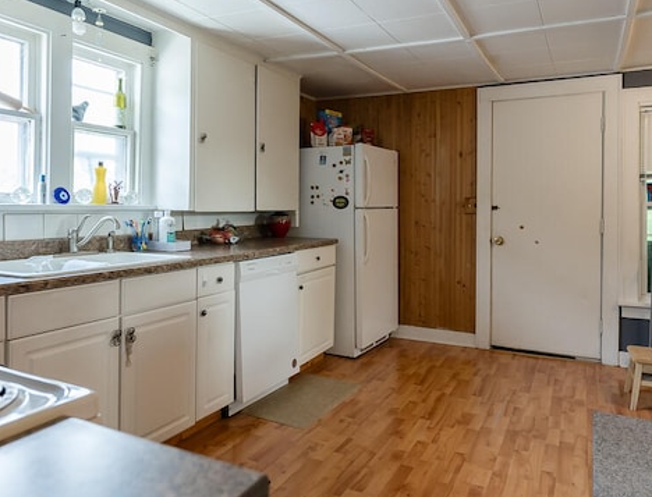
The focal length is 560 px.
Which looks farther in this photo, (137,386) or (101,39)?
(101,39)

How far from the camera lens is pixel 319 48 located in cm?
364

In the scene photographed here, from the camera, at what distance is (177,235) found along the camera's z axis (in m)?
3.50

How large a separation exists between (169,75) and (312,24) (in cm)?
90

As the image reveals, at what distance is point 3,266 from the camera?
228 centimetres

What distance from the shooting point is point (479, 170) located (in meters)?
4.73

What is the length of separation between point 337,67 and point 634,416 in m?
2.97

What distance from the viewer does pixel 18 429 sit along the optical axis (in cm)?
70

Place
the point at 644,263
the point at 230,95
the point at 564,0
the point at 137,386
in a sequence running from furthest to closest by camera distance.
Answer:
the point at 644,263 > the point at 230,95 > the point at 564,0 > the point at 137,386

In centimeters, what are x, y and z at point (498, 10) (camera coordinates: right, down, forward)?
(90, -125, 301)

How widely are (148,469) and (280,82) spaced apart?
382 centimetres

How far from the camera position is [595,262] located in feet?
14.4

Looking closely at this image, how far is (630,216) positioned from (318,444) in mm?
2995

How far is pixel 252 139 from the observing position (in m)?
3.83

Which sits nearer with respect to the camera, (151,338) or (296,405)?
(151,338)

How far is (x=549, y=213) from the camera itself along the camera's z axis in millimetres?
4526

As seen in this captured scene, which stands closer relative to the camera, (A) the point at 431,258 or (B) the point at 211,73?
(B) the point at 211,73

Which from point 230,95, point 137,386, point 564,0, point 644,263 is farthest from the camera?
point 644,263

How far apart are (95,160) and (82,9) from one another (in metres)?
0.77

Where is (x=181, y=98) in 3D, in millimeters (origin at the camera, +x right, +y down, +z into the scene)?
(-850, -884, 3230)

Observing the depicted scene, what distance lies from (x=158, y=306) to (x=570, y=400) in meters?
2.61

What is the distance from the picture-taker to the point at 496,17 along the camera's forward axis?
312 cm

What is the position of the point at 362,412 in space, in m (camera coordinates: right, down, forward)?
(0.21, 0.95, 3.22)
